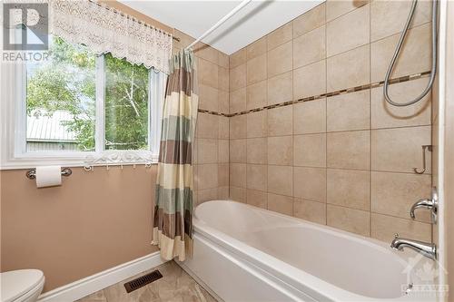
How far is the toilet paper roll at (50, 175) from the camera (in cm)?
121.7
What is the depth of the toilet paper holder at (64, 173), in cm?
120.6
